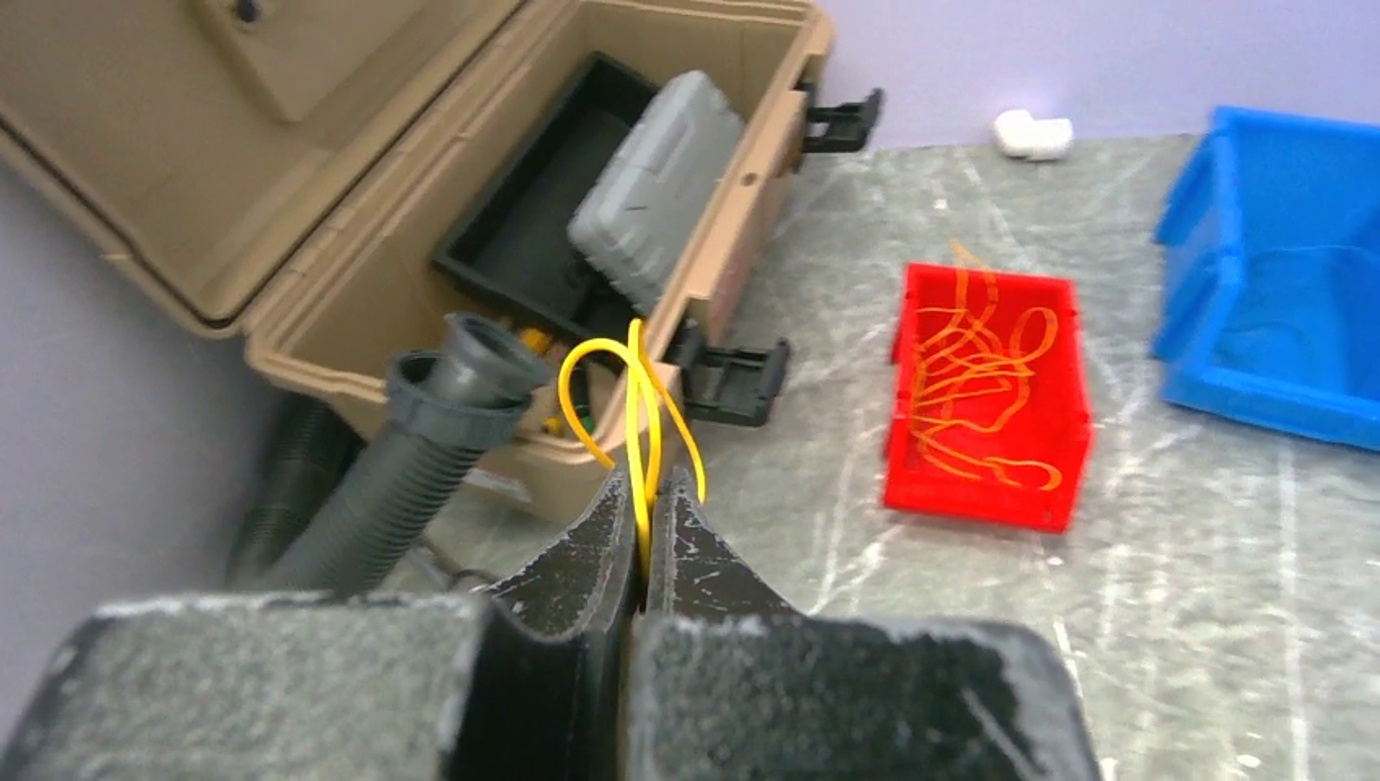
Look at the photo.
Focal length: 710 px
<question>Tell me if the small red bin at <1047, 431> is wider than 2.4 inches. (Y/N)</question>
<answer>Y</answer>
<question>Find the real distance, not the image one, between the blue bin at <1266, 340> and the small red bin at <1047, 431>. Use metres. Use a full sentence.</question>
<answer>Taking depth into account, the blue bin at <1266, 340> and the small red bin at <1047, 431> are 0.232 metres apart.</answer>
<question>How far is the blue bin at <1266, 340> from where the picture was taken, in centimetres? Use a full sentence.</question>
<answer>Relative to the camera, the blue bin at <1266, 340> sits at a depth of 55.5 centimetres.</answer>
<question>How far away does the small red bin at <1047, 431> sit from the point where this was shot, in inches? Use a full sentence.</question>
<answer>The z-distance from the camera to the small red bin at <1047, 431> is 19.3 inches.</answer>
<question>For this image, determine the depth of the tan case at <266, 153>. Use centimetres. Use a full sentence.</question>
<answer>Relative to the camera, the tan case at <266, 153> sits at a depth of 42.8 centimetres.</answer>
